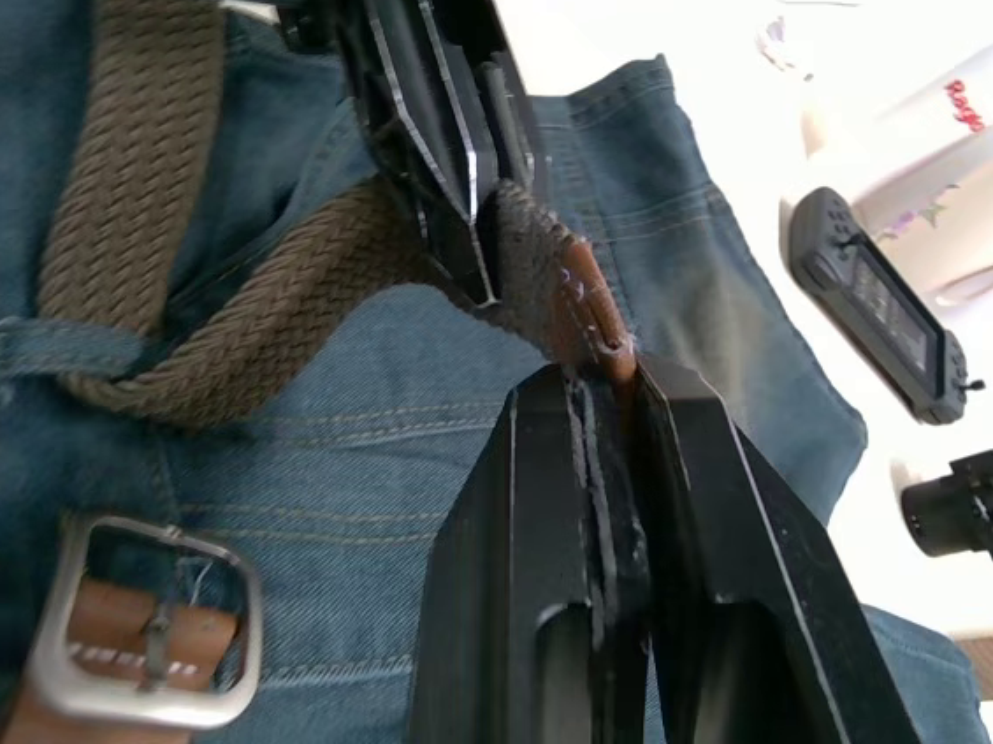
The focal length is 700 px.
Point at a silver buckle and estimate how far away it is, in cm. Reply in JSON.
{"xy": [65, 686], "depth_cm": 11.3}
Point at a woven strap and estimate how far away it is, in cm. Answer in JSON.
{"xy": [132, 189], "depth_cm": 16.5}
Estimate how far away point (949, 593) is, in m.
0.455
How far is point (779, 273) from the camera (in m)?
0.495
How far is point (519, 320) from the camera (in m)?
0.124
